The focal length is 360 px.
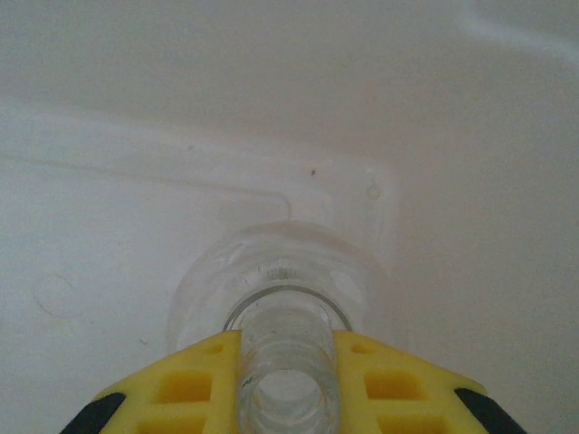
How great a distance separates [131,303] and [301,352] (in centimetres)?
11.2

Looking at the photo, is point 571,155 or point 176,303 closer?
point 176,303

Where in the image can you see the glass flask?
[289,271]

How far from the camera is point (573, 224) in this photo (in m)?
0.188

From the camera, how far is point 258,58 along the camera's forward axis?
6.69 inches

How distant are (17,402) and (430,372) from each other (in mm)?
179

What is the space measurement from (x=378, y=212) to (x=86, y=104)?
0.479ft

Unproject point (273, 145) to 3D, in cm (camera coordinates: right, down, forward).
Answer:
(-0.5, -3.5, 17.0)

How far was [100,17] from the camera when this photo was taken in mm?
162

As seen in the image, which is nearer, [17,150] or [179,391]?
[179,391]

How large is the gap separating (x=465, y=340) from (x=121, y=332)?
169 mm

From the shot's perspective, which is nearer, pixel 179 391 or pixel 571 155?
pixel 179 391

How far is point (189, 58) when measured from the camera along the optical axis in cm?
16.6

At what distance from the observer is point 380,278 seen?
0.176m

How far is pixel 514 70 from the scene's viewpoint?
7.26 inches

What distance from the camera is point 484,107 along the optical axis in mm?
183

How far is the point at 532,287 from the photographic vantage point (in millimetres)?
185

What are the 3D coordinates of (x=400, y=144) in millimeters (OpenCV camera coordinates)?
(58, -37, 178)
